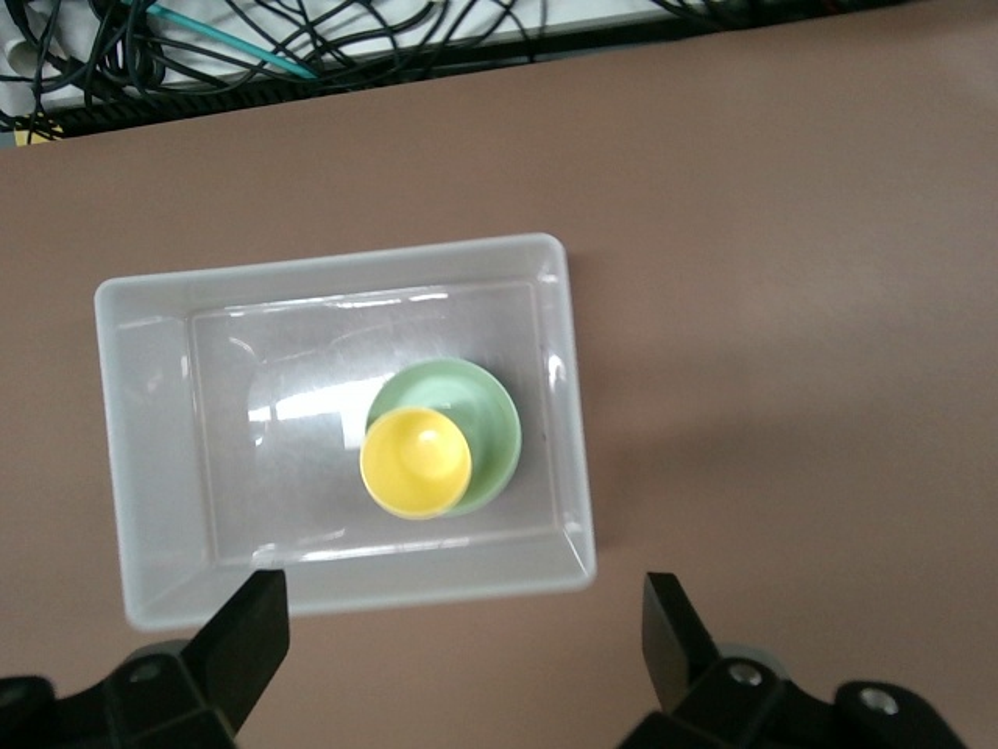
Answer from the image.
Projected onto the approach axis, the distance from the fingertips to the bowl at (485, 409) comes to 31.2 cm.
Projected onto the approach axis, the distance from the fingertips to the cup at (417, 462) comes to 26.6 cm.
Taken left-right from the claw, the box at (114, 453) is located 26.6 cm left.
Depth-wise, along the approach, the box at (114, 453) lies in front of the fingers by 26.0 cm.
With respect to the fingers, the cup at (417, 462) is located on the left.
